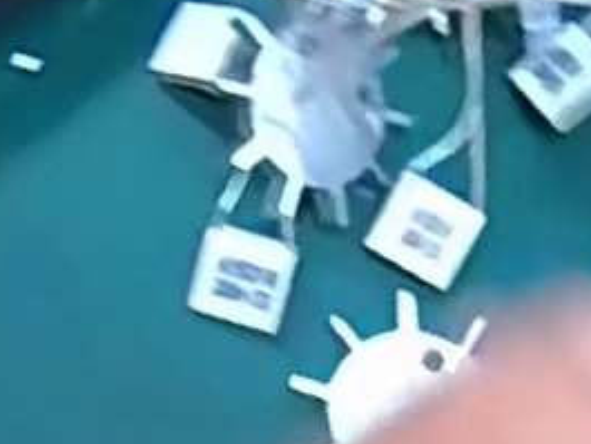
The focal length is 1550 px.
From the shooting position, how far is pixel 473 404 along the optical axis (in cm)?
14.5

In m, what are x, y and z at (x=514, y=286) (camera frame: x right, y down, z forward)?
(0.039, 0.011, 0.280)

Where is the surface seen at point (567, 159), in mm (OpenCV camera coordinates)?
(50, -12, 286)

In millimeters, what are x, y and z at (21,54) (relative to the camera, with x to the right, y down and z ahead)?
(-51, -31, 286)

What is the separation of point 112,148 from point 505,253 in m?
0.074

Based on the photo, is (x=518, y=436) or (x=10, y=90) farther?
(x=10, y=90)

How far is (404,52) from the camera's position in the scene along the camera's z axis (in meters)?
0.287

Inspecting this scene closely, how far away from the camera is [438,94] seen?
0.943 feet

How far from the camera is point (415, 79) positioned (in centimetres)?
28.7

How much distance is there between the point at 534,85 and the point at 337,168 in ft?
0.133

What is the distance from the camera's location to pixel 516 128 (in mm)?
286

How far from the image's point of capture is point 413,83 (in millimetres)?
287

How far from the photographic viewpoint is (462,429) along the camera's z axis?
0.471ft

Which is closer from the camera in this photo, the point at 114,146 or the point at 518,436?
the point at 518,436

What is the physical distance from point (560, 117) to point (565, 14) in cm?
2.1

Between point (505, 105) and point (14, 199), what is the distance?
0.303 ft

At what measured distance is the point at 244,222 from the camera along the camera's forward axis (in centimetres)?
27.3

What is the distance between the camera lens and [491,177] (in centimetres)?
28.3

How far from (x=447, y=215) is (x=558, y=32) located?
0.132 feet
